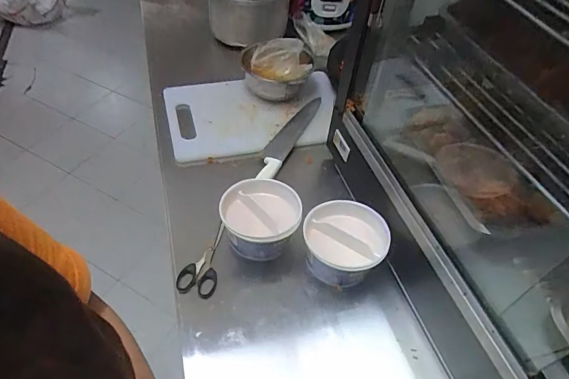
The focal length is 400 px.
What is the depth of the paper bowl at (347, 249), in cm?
63.1
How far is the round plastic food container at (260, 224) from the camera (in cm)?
65.3
